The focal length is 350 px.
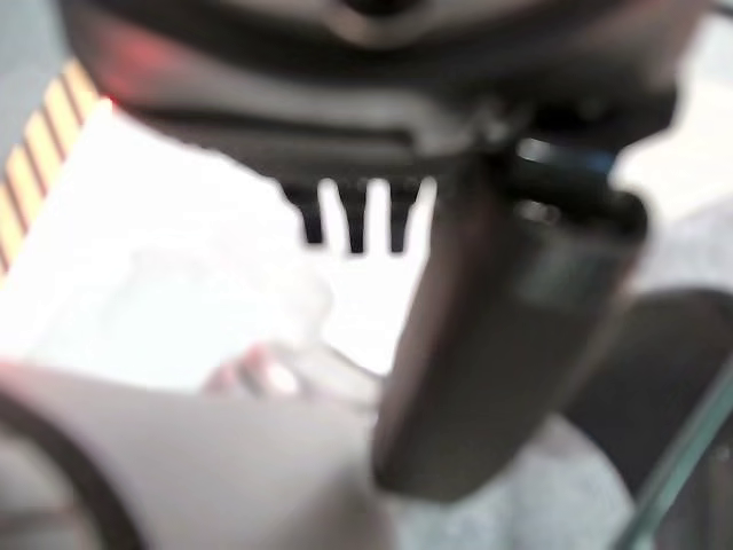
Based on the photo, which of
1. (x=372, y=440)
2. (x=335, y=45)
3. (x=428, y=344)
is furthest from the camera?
(x=372, y=440)

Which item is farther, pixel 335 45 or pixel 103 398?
pixel 103 398

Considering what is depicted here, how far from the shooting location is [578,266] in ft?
0.176

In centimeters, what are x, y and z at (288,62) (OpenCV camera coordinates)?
(-1.2, -2.8, 4.3)

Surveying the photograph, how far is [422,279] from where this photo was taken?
7.8 cm

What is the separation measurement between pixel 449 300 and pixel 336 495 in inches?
3.74

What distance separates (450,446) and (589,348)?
0.142 feet

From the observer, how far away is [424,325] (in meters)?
0.075

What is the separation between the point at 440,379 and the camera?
0.247ft

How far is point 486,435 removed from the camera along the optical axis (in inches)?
3.29

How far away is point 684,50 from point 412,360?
68 millimetres

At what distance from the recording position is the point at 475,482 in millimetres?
96

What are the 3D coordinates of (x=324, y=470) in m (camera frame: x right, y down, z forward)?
(-0.021, 0.066, 0.127)

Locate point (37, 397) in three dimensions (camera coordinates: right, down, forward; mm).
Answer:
(-121, 38, 121)

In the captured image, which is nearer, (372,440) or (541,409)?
(541,409)

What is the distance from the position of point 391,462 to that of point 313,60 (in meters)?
0.098

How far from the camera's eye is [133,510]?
8.4 centimetres

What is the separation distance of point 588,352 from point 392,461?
6.3 cm

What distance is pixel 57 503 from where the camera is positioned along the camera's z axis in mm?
76

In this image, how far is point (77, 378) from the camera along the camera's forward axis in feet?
0.442

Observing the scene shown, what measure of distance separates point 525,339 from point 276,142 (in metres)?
0.053

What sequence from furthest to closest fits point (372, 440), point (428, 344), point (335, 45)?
1. point (372, 440)
2. point (428, 344)
3. point (335, 45)

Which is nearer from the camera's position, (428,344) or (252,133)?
(252,133)
